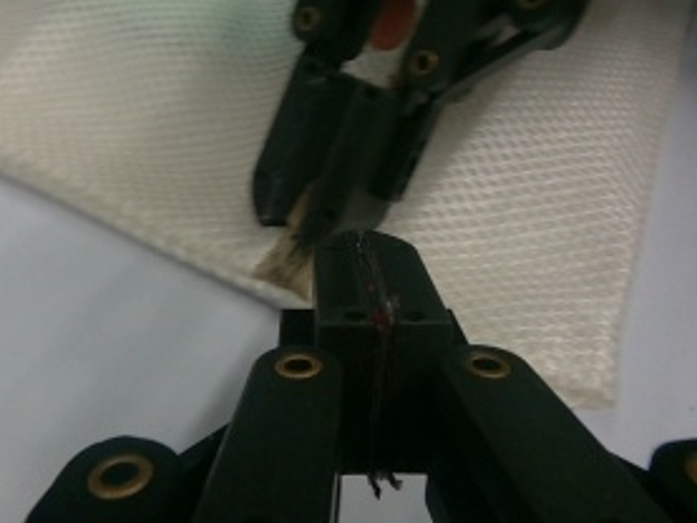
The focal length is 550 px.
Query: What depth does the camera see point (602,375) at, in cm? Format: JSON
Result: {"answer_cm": 14.1}
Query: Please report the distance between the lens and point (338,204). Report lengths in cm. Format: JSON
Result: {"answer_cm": 12.9}
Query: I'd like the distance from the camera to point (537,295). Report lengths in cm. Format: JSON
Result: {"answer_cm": 15.1}
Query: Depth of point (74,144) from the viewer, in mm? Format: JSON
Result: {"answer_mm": 169}
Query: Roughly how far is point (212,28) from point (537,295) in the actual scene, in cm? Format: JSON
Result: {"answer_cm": 14.9}
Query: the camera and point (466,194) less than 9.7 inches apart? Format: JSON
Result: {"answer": true}
